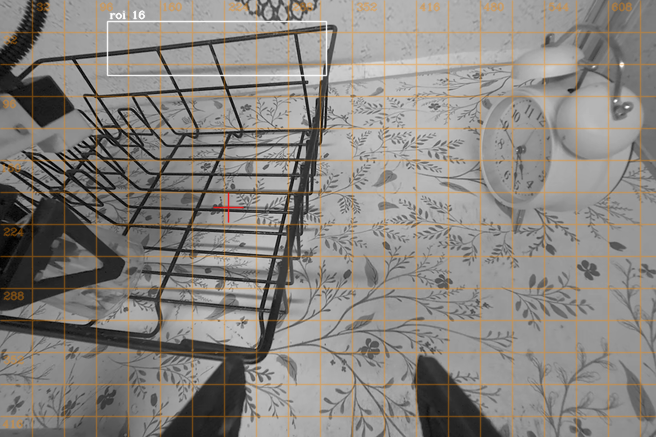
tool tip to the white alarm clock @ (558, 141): 23.1 centimeters
